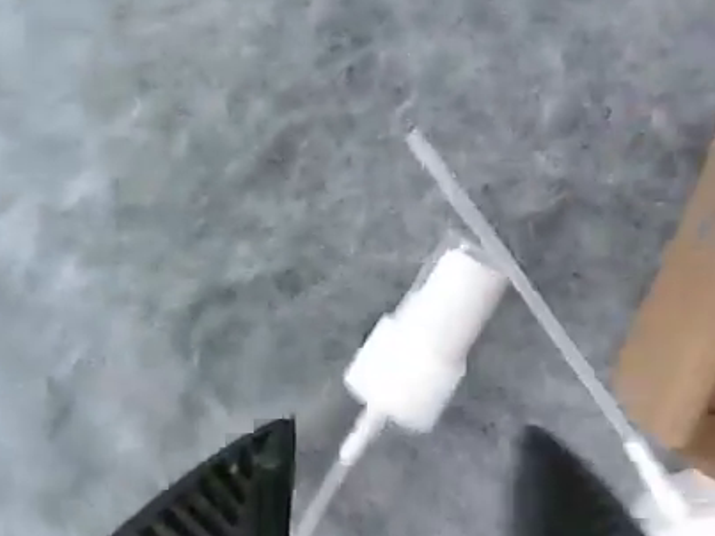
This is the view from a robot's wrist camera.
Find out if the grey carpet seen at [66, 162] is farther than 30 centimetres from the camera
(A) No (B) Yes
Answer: (A) No
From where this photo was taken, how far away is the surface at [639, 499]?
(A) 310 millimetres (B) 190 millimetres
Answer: (B) 190 millimetres
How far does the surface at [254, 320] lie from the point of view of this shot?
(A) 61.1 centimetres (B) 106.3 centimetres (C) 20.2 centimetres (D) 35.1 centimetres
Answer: (C) 20.2 centimetres
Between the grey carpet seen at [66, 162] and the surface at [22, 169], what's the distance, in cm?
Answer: 1.2 centimetres.
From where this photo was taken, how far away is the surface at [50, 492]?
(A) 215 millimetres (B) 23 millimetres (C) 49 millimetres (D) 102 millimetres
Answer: (A) 215 millimetres
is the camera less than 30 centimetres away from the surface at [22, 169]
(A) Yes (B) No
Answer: (A) Yes
